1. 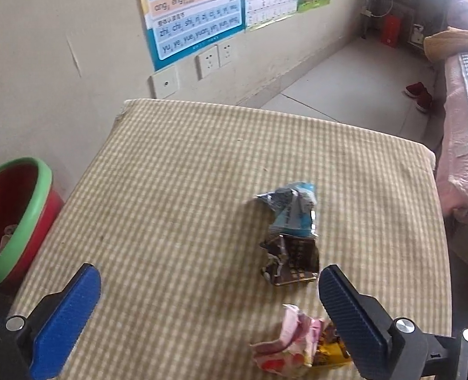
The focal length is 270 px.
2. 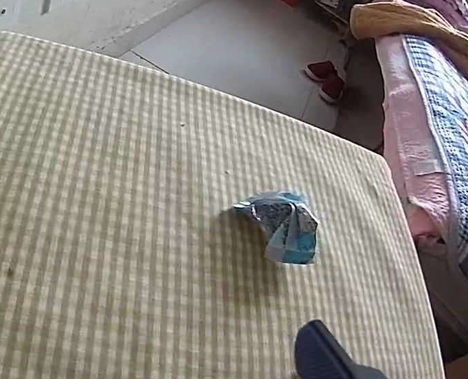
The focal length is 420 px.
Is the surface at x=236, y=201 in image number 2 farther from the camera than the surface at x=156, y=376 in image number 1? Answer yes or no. yes
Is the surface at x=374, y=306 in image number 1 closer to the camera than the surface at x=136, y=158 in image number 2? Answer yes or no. yes
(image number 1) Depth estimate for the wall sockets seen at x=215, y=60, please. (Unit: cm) 81.9 cm
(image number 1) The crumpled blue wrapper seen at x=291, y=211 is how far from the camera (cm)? 29.3 cm
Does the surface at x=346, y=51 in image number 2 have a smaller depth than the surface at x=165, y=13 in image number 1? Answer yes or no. no
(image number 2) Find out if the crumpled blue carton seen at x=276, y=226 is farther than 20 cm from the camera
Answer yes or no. yes
